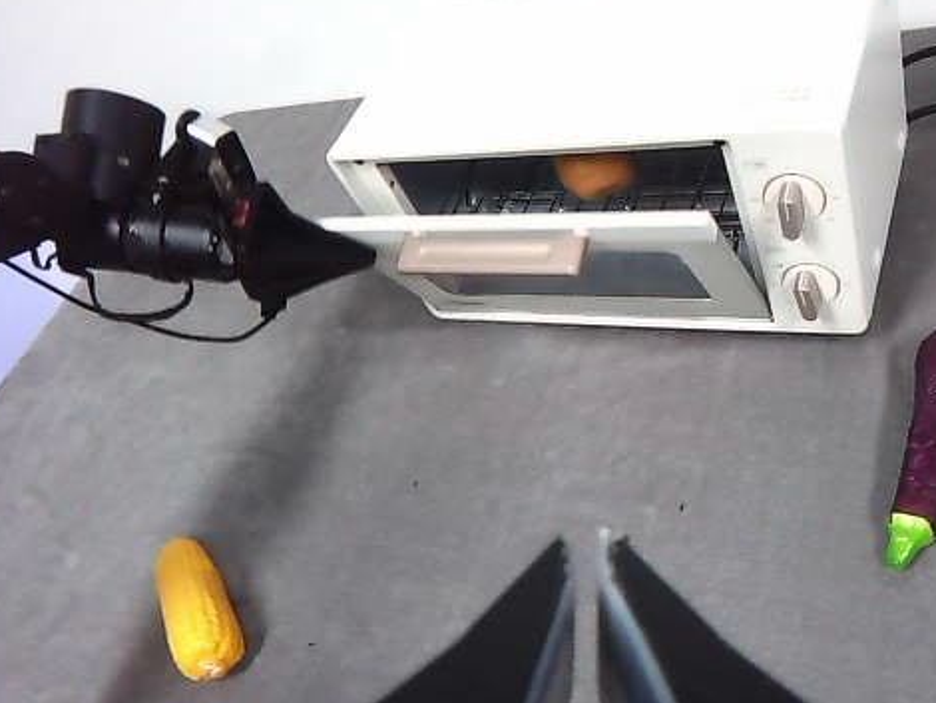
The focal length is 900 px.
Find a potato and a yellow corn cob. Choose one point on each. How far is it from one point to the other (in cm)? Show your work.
Potato: at (598, 176), depth ≈ 60.3 cm
Yellow corn cob: at (198, 608), depth ≈ 63.0 cm
Gap across the image ≈ 40.7 cm
Depth gap = 63.0 − 60.3 = 2.7 cm
Total distance = √(gap across the image² + depth gap²) = √(40.7² + 2.7²) = 40.8 cm
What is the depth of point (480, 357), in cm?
75.1
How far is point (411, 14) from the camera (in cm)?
95.1
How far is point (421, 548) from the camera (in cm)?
65.0
